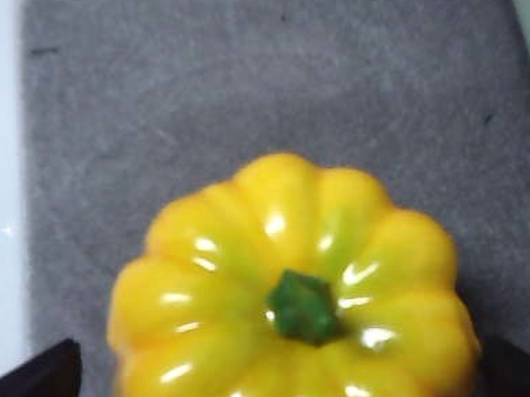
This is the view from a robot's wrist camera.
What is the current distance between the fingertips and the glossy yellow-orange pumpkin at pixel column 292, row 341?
0.007 m.
